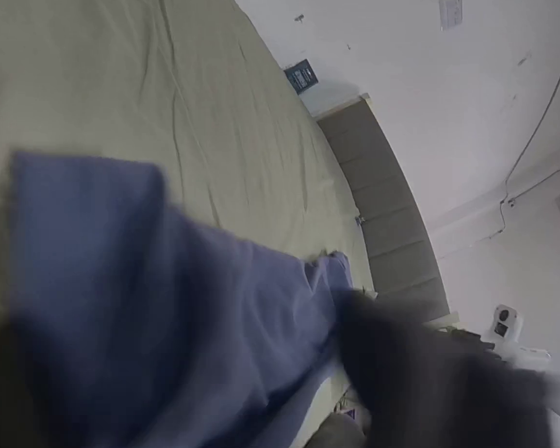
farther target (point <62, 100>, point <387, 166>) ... point <387, 166>
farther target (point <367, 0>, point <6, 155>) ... point <367, 0>
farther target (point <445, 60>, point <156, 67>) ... point <445, 60>
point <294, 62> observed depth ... 116 centimeters
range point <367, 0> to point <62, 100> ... 129 centimeters
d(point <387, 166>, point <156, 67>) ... 120 centimeters
